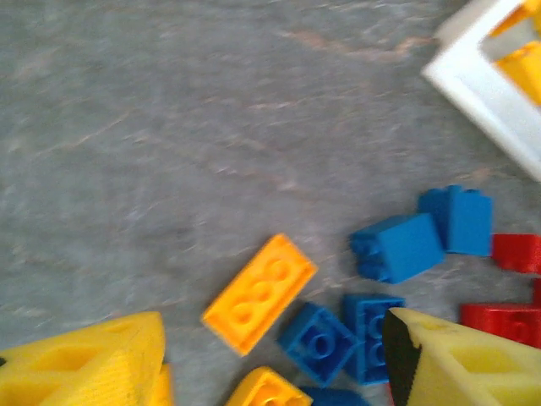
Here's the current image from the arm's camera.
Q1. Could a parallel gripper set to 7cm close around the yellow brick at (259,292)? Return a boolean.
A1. True

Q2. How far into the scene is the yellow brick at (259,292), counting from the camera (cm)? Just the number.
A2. 18.9

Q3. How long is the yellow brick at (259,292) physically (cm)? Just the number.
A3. 6.4

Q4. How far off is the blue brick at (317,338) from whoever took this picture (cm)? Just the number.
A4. 19.1

